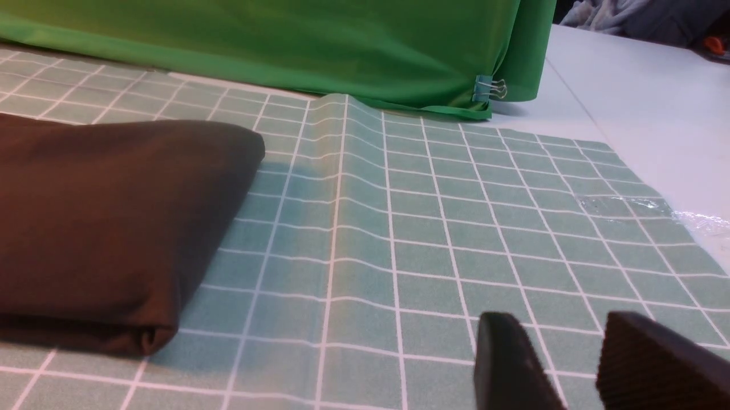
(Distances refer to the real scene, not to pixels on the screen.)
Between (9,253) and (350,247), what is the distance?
21.3 centimetres

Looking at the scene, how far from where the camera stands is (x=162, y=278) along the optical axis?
294mm

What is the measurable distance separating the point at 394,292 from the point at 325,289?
0.048 meters

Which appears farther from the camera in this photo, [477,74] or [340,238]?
[477,74]

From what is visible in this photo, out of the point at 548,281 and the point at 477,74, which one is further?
the point at 477,74

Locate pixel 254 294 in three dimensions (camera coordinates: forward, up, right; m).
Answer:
(0.339, -0.053, -0.080)

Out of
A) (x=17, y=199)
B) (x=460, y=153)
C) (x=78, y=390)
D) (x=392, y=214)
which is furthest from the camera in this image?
(x=460, y=153)

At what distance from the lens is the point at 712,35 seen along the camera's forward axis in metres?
1.209

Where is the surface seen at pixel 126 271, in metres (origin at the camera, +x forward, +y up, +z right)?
(0.293, -0.032, -0.141)

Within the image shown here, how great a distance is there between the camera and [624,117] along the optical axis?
29.09 inches

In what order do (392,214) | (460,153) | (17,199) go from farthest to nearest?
(460,153)
(392,214)
(17,199)

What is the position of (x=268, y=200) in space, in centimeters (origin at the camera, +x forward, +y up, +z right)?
(43.0, 1.2, -8.9)

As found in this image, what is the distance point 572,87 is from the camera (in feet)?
2.672

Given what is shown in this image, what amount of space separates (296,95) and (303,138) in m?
0.117

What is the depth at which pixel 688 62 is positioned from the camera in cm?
106.9

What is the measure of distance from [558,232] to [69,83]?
537 millimetres

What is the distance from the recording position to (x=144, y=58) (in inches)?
24.87

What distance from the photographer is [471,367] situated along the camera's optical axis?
31.6 cm

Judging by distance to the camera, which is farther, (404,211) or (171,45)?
(171,45)

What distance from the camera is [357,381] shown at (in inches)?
11.66

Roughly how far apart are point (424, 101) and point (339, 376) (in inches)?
17.13

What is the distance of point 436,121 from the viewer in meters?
0.626

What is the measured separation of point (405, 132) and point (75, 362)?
405mm
